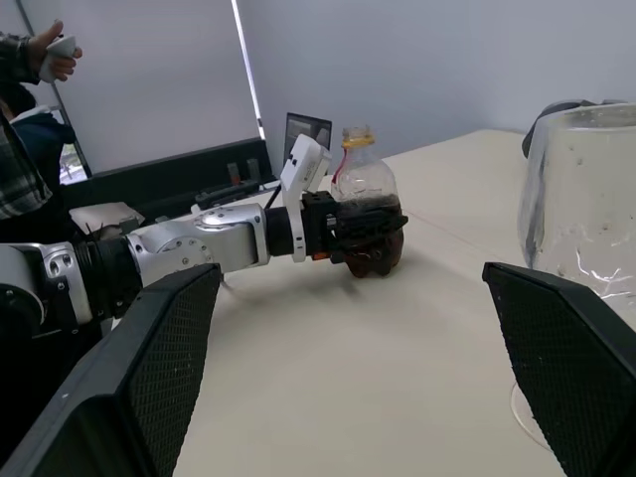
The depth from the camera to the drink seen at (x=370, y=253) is 41 cm.
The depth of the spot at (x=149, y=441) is 6 cm.
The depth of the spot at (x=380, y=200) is 39 cm.
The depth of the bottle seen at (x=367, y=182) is 39 cm.
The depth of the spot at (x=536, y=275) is 8 cm.
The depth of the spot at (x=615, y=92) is 63 cm.
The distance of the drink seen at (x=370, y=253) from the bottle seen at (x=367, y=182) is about 7 cm.
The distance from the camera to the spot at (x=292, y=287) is 43 cm.
